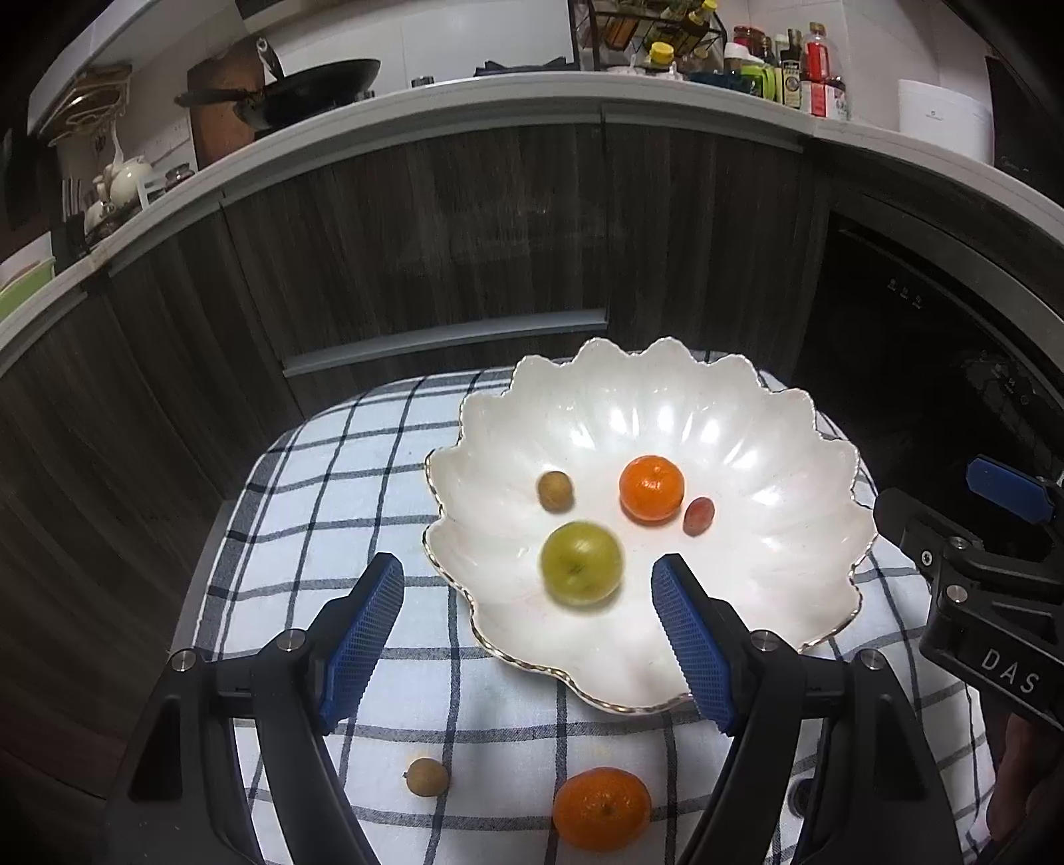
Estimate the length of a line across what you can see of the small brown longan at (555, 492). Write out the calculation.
True size ≈ 3.0 cm
Opposite edges: (555, 471), (555, 513)
Size in the image = 513 − 471 = 42 px
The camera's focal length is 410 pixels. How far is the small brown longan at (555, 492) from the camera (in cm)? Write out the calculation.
Depth = focal length × true size / size in the image = 410 × 3.0 / 42 = 29.3 cm
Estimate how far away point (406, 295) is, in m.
0.59
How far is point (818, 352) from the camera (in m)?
0.60
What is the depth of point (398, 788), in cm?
16.0
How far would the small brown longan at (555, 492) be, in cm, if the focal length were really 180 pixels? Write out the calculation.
Depth = focal length × true size / size in the image = 180 × 3.0 / 42 = 12.9 cm
